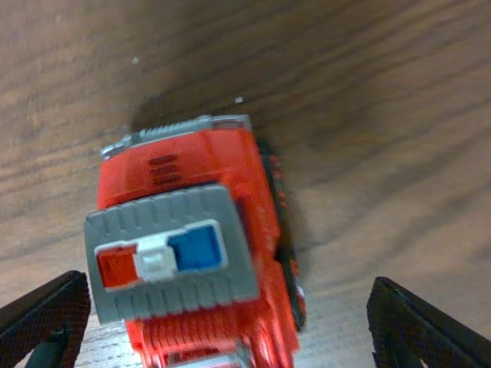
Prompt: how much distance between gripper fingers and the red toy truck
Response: 1.3 centimeters from the fingertips.

